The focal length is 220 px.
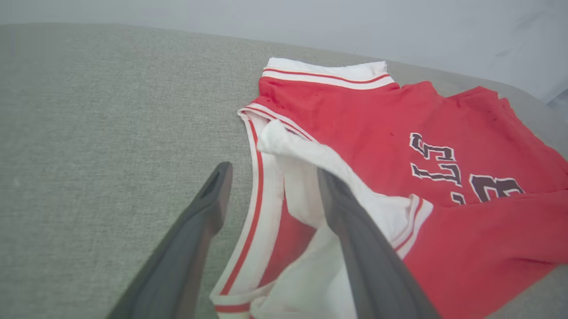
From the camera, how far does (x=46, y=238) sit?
118 millimetres

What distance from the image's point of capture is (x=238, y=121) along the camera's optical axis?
20.1 cm

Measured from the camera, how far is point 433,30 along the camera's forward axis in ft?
1.73

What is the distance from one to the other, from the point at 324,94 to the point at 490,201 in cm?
19.0

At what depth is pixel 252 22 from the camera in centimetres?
46.1

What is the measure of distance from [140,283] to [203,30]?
20.29 inches

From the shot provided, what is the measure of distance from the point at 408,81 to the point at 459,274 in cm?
27.4

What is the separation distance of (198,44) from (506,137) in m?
0.42

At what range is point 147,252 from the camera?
0.12 meters

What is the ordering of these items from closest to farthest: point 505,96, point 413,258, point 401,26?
1. point 413,258
2. point 505,96
3. point 401,26

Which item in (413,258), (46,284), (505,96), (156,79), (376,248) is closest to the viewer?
(376,248)

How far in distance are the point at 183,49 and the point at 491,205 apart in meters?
0.37

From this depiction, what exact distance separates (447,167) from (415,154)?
0.04m

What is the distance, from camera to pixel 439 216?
0.17m

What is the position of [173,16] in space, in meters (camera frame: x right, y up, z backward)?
(-0.220, 0.271, -0.431)

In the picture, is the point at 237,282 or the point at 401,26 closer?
the point at 237,282

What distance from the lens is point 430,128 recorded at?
0.831 ft

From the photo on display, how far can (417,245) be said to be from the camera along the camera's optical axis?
0.16 m

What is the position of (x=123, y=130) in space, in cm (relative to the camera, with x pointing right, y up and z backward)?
(-12.7, 1.6, -17.1)

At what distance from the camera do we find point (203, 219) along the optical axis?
0.07 meters

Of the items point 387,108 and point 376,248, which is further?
point 387,108

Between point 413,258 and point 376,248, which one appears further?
point 413,258

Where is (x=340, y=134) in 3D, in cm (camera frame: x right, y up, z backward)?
(5.3, 1.6, -20.4)
